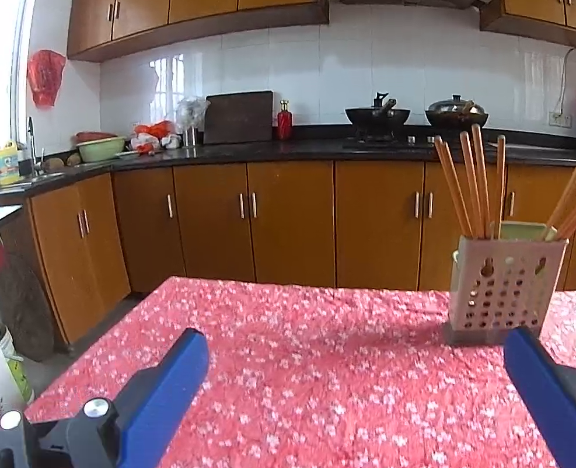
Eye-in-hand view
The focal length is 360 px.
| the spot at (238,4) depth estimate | 59.5 inches |
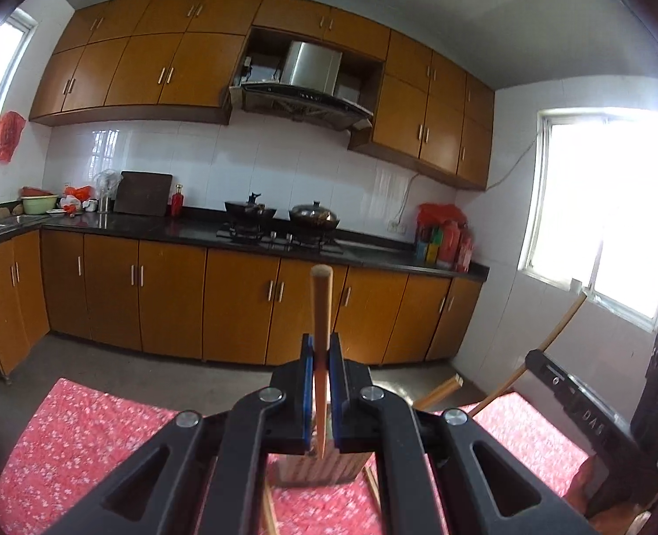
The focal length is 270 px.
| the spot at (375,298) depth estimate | 63.0 inches |
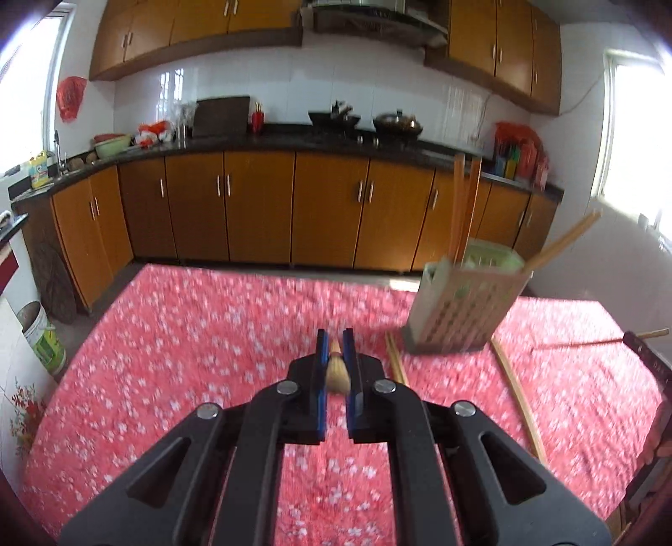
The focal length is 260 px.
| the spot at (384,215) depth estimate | 55.3 inches |
